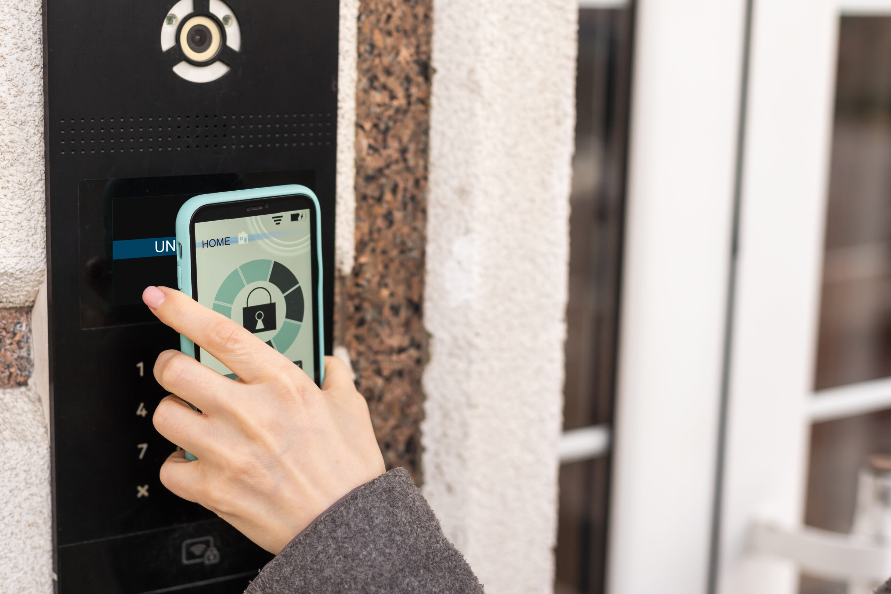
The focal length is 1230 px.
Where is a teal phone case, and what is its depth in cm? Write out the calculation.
Pixel: (233, 198)
Edges: (179, 211), (321, 299)
Size in pixels = √((321 − 179)² + (299 − 211)²) = 167 px
Physical size ≈ 8.8 cm
Distance from the camera = focal length × physical size / size in pixels = 1230 × 8.8 / 167 = 64.8 cm
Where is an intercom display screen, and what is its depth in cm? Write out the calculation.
Pixel: (141, 237)
Edges: (80, 287), (310, 171)
Size in pixels = √((310 − 80)² + (287 − 171)²) = 258 px
Physical size ≈ 14.1 cm
Distance from the camera = focal length × physical size / size in pixels = 1230 × 14.1 / 258 = 67.2 cm
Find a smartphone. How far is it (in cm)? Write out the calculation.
Pixel: (257, 269)
Edges: (221, 192), (319, 385)
Size in pixels = √((319 − 221)² + (385 − 192)²) = 216 px
Physical size ≈ 11.9 cm
Distance from the camera = focal length × physical size / size in pixels = 1230 × 11.9 / 216 = 67.8 cm
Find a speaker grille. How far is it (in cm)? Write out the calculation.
Pixel: (192, 132)
Edges: (61, 134), (331, 129)
Size in pixels = √((331 − 61)² + (134 − 129)²) = 270 px
Physical size ≈ 15.2 cm
Distance from the camera = focal length × physical size / size in pixels = 1230 × 15.2 / 270 = 69.2 cm
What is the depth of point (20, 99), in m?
0.657
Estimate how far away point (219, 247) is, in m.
0.660
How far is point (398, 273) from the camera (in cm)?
81.7
